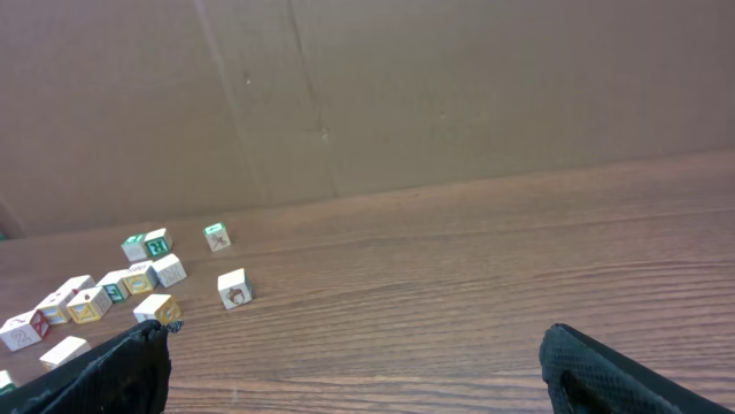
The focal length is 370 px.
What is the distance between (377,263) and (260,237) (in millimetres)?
219

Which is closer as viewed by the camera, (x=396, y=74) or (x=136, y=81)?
(x=396, y=74)

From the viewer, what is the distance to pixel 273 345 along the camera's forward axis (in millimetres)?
358

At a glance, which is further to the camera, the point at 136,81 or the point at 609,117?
the point at 136,81

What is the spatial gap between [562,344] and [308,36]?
548 millimetres

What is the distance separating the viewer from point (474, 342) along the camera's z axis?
12.36 inches

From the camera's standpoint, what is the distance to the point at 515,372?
28.1 cm

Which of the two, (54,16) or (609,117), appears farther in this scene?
(54,16)

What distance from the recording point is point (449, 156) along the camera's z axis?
1.961 feet

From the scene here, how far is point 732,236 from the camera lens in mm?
365

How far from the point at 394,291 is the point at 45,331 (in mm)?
429

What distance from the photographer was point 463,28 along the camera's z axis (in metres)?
0.510

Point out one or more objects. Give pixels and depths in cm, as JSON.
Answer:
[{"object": "lone cube", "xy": [231, 286], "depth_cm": 41.7}, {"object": "brown cardboard wall", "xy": [482, 93], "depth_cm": 54.6}]

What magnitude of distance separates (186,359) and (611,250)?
0.446 m

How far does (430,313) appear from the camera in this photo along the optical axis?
356 mm

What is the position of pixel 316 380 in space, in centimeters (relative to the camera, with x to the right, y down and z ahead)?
(-4.0, 14.6, 31.1)

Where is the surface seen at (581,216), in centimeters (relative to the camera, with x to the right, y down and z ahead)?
(26.4, 1.3, 44.9)

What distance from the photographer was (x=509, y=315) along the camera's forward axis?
333mm
